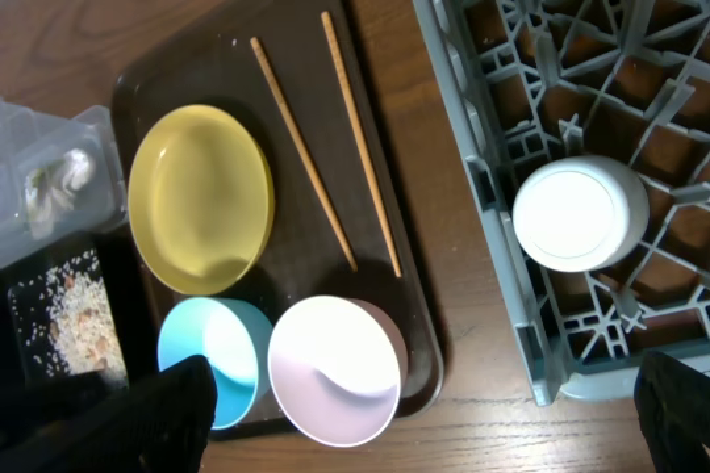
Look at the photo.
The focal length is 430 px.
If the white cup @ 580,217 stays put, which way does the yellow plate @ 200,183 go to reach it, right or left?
right

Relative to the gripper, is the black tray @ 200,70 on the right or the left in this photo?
left

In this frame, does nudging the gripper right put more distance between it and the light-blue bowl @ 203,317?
yes

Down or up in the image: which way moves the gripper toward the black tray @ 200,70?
up

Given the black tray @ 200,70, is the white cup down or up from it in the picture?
down

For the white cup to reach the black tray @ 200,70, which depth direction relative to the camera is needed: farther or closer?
farther

